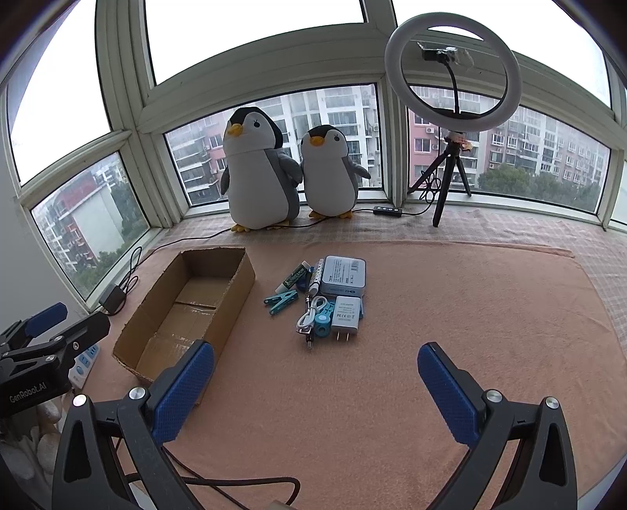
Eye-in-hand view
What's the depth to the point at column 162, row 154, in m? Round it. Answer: 0.59 meters or so.
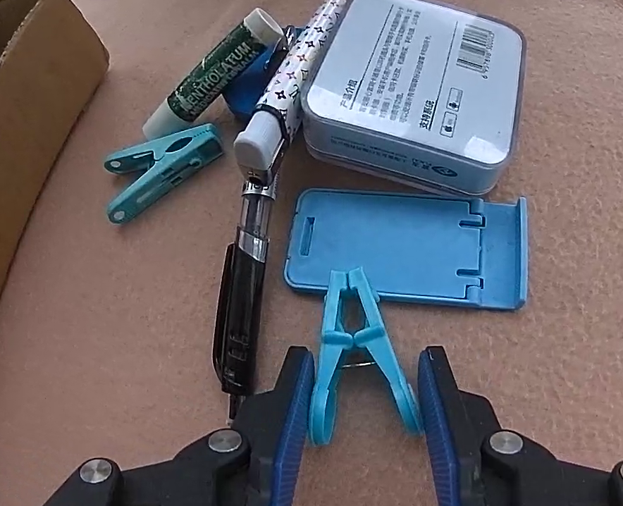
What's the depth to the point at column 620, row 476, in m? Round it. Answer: 0.06 meters or so.
